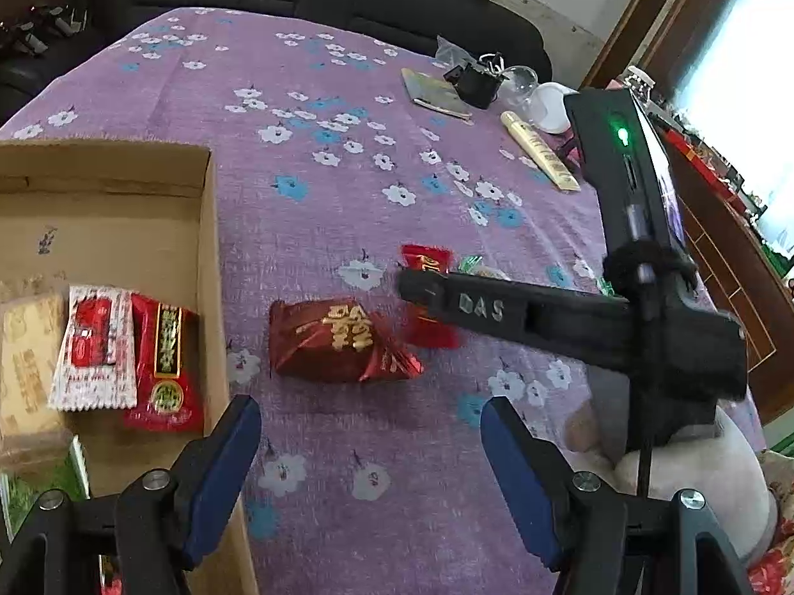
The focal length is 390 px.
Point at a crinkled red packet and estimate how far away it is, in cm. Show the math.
Position in the image: (328, 340)
Edges: (269, 340), (397, 340)
Size in pixels = 397 − 269 = 128 px
Real size ≈ 5.9 cm
Distance from the camera = focal length × real size / size in pixels = 390 × 5.9 / 128 = 18.0 cm
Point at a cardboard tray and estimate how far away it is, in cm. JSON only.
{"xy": [115, 213], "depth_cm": 19.4}
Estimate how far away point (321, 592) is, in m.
0.13
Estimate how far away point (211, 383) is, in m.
0.14
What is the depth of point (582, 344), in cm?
10.6
